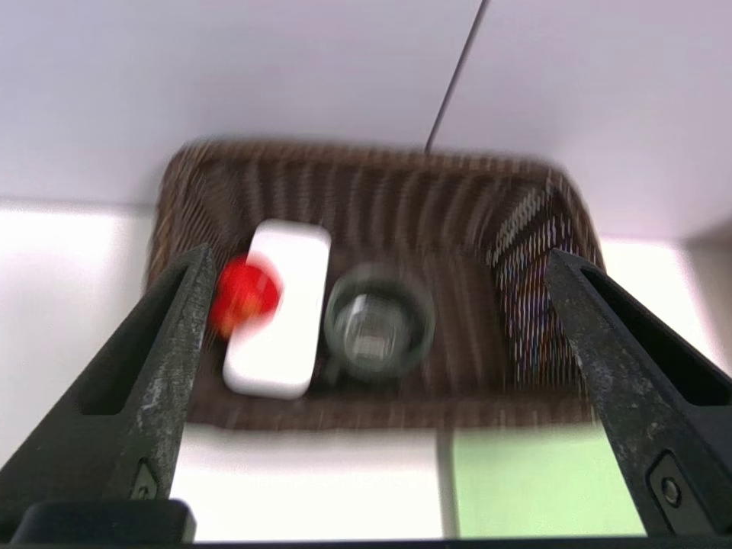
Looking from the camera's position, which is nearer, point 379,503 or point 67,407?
point 67,407

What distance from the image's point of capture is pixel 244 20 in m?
0.273

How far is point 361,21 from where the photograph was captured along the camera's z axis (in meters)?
0.276

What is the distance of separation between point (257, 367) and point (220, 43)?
0.680 ft

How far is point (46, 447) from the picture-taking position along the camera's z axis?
0.219ft

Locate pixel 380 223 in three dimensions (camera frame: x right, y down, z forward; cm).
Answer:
(1.2, -4.3, 41.2)

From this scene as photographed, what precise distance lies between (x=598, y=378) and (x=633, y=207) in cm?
39.8

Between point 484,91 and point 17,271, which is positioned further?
point 17,271

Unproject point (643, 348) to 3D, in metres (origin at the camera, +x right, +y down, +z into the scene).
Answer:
(0.050, 0.013, 0.090)

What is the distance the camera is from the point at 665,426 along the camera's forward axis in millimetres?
79

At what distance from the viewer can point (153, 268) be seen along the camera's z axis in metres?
0.296

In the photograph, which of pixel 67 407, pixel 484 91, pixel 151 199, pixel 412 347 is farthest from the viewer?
pixel 151 199

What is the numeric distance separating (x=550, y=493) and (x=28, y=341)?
41.3cm

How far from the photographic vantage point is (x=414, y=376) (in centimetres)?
38.9

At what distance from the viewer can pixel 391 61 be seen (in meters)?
0.300

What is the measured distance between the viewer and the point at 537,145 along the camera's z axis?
0.369 metres

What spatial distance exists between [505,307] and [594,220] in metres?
0.128
